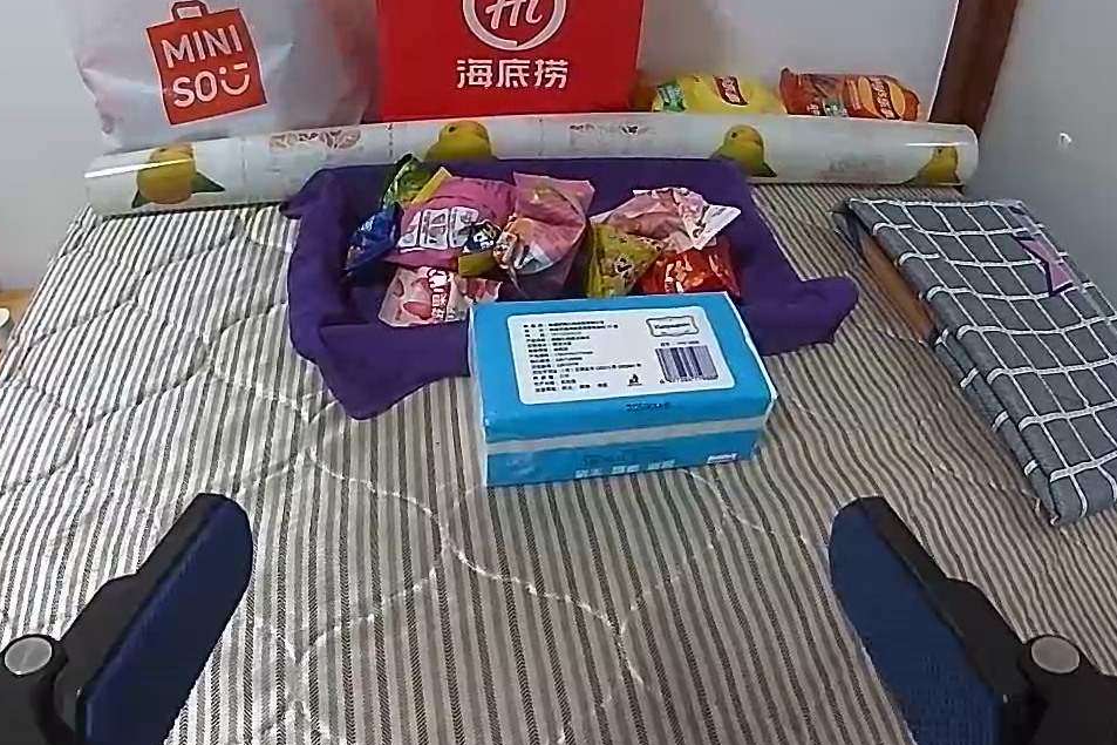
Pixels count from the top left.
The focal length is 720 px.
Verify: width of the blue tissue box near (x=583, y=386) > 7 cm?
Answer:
yes
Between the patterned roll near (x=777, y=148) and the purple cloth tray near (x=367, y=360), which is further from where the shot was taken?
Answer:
the patterned roll
